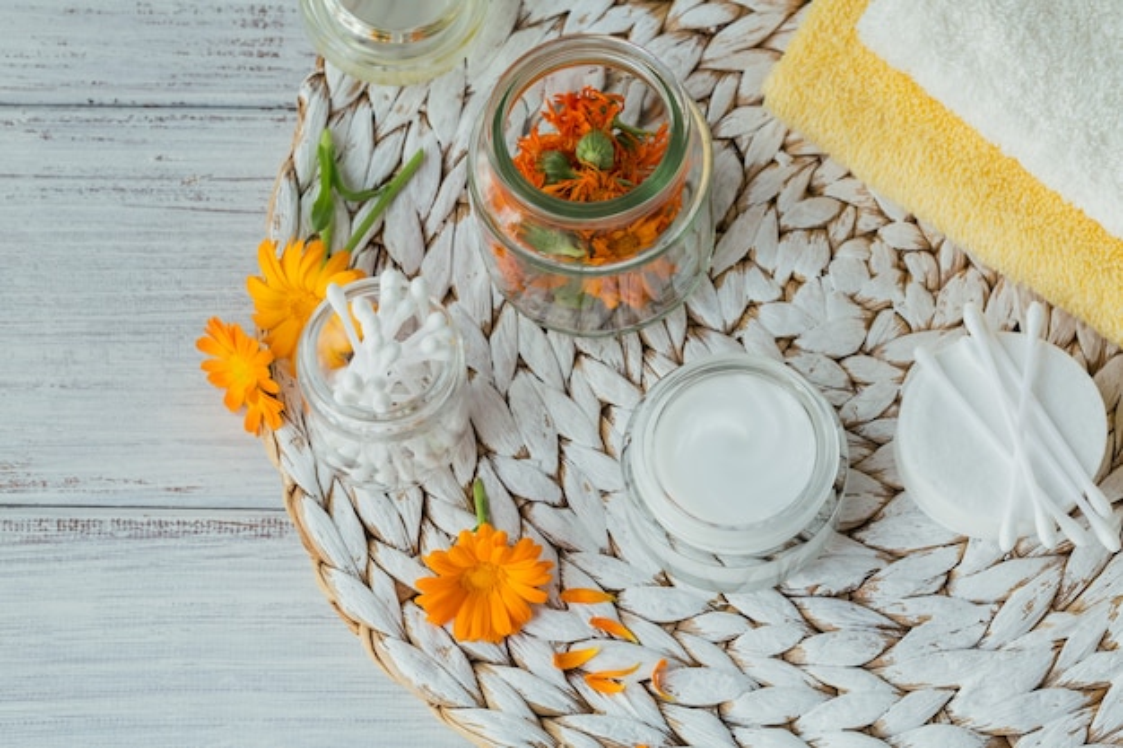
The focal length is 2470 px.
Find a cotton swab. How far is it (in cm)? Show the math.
Location: (1021, 443)
Endpoints: (1012, 547), (1032, 304)
Span in the image = √((1032 − 1012)² + (547 − 304)²) = 244 px
True span ≈ 7.3 cm
Depth = focal length × true span / span in the image = 2470 × 7.3 / 244 = 73.9 cm
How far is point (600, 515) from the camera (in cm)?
77.4
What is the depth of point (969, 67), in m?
0.727
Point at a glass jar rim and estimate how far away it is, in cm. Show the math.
Location: (569, 60)
Endpoints: (485, 110), (689, 139)
Span in the image = √((689 − 485)² + (139 − 110)²) = 206 px
True span ≈ 6.1 cm
Depth = focal length × true span / span in the image = 2470 × 6.1 / 206 = 73.1 cm
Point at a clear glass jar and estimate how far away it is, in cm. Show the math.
Location: (594, 234)
Endpoints: (576, 36), (605, 334)
Span in the image = √((605 − 576)² + (334 − 36)²) = 299 px
True span ≈ 9.1 cm
Depth = focal length × true span / span in the image = 2470 × 9.1 / 299 = 75.2 cm
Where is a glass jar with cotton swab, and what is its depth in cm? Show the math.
Location: (383, 382)
Endpoints: (372, 278), (393, 490)
Span in the image = √((393 − 372)² + (490 − 278)²) = 213 px
True span ≈ 6.4 cm
Depth = focal length × true span / span in the image = 2470 × 6.4 / 213 = 74.2 cm
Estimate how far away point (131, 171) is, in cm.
84.7
